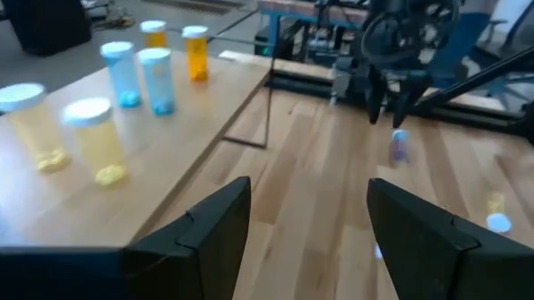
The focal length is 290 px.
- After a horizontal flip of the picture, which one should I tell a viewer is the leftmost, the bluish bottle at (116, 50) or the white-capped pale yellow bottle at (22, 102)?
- the bluish bottle
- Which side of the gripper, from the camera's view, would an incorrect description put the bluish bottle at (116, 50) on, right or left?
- right
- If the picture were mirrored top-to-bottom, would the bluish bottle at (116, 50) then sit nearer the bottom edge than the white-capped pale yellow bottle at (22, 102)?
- yes
